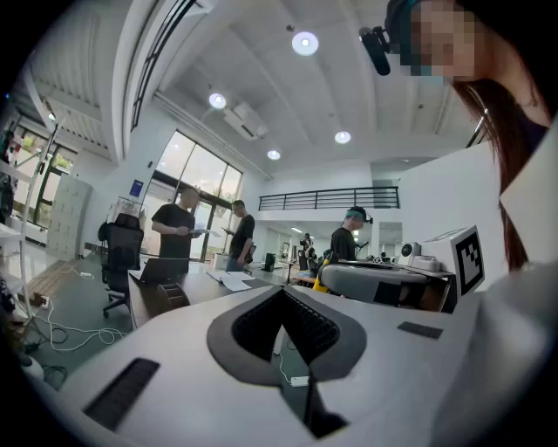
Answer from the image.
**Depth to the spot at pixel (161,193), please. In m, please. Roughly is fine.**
about 3.25 metres

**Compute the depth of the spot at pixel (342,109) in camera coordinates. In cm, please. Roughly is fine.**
about 334 centimetres

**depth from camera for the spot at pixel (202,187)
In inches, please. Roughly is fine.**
about 176 inches

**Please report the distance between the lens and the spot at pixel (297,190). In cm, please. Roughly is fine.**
about 576 centimetres

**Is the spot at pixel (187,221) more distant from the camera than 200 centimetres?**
no

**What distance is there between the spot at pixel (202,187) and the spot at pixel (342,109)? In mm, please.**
about 5640 millimetres

